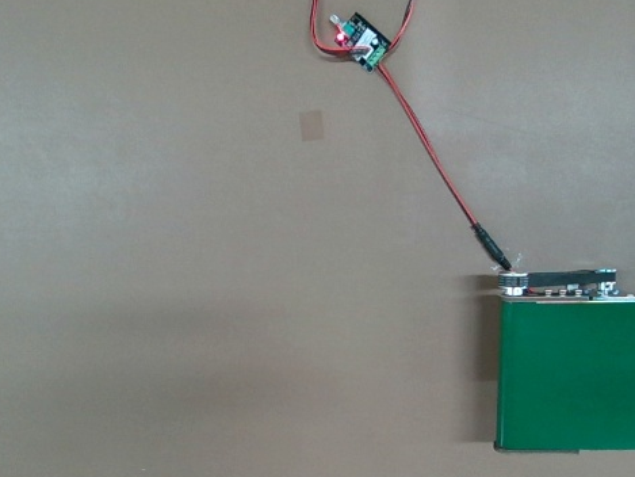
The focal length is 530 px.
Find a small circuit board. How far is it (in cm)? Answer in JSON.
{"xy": [356, 33], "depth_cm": 52.4}
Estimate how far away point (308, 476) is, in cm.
60.7
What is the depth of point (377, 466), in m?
0.602
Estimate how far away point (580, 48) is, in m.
0.524
